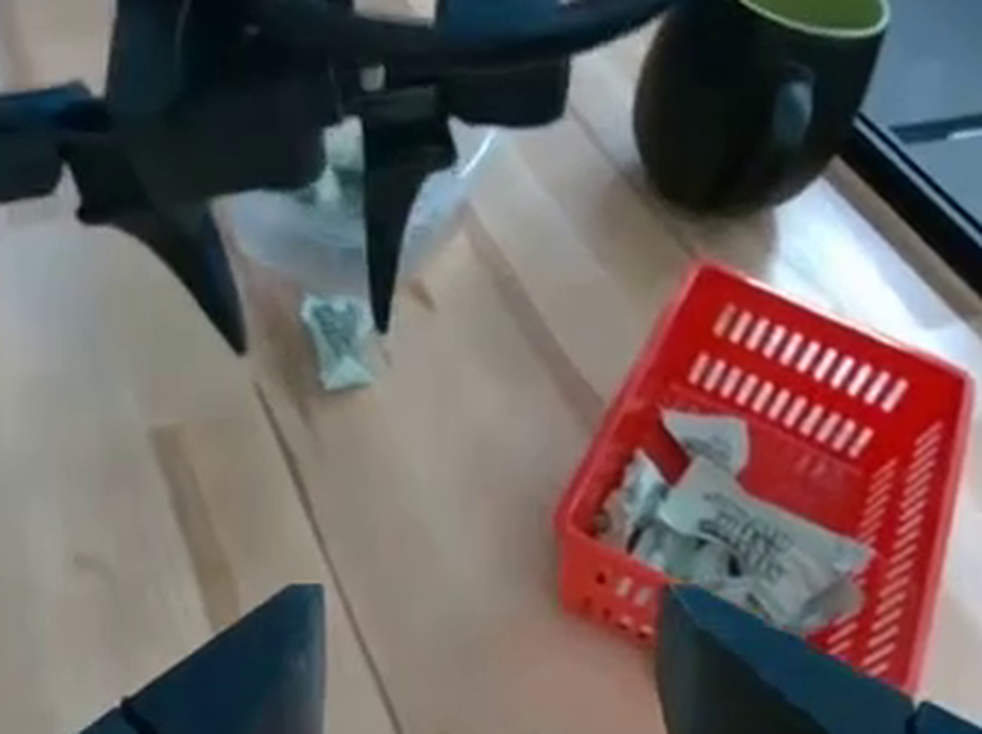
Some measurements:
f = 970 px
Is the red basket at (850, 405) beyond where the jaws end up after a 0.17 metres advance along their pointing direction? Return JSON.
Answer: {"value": true}
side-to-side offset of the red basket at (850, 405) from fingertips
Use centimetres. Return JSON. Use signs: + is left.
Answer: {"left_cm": -15.8}
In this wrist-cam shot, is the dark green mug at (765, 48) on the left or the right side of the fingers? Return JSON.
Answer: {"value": "right"}
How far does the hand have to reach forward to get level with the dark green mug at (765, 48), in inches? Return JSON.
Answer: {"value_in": 13.7}
